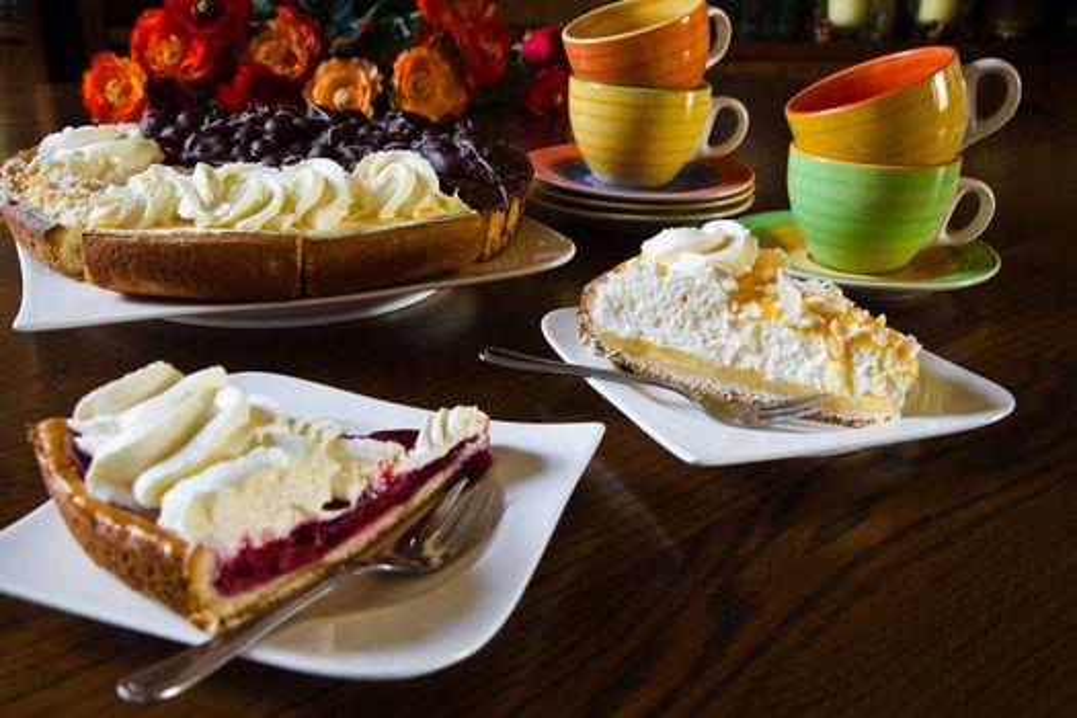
I need the actual distance from the pastry slice @ (236,489) to the silver fork @ (396,556), not the on-screen one. No need to be exact. Spell it out. -> Five centimetres.
What distance separates the lemon meringue pie slice @ (745,327) from the camera? No need to be exact. Spell it out. -> Fifty-nine centimetres.
The spot at pixel (489,318) is how far from the camera? No need to be exact. Spell it out. -> Sixty-nine centimetres.
depth of the silver fork @ (396,556)
No need to be exact. Spell it out. -> Forty-seven centimetres.
